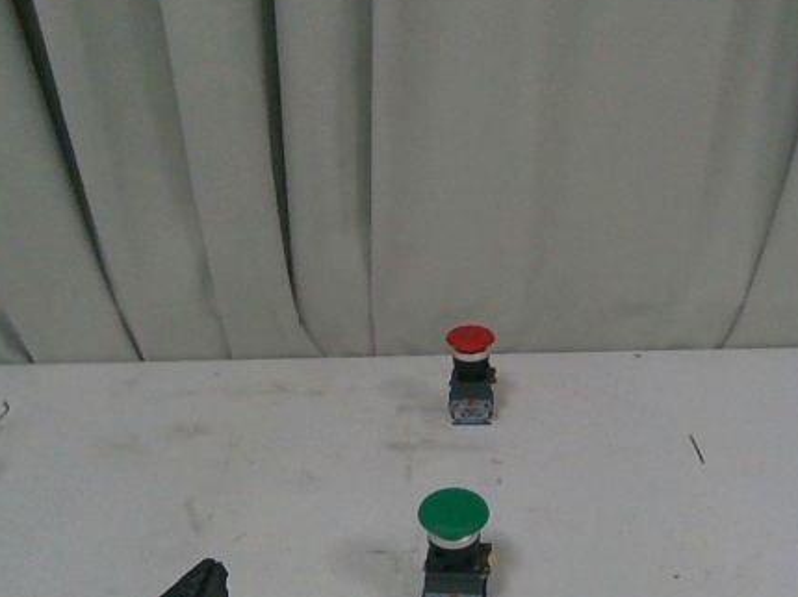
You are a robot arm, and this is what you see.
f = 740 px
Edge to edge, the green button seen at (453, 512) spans 36 mm.
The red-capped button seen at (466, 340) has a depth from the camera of 575 mm.
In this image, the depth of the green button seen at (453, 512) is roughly 394 mm.
